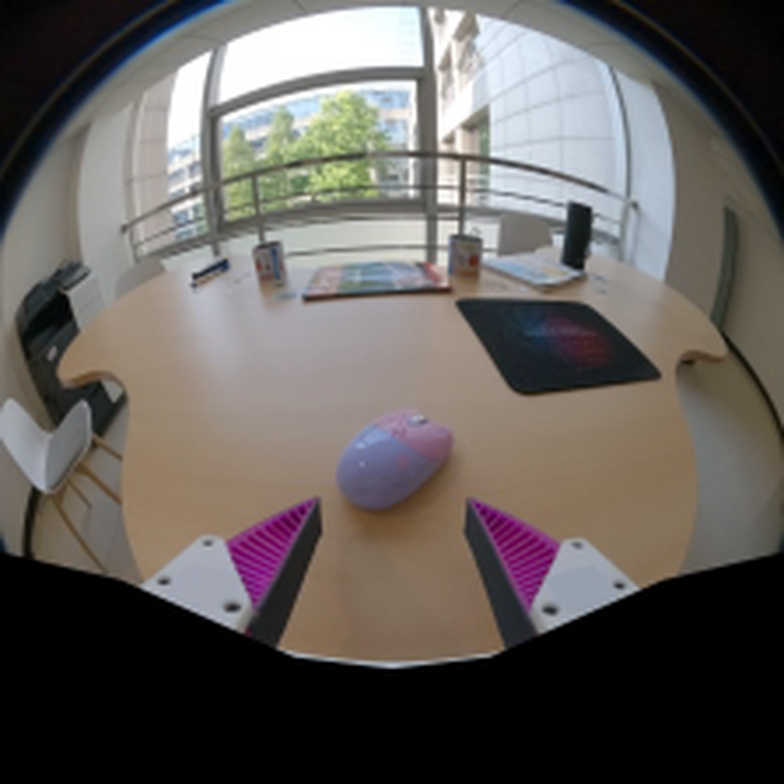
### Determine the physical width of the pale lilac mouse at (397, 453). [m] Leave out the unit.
0.057

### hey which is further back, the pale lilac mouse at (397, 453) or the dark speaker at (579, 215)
dark speaker

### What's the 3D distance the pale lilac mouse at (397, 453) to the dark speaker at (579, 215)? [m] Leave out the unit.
0.864

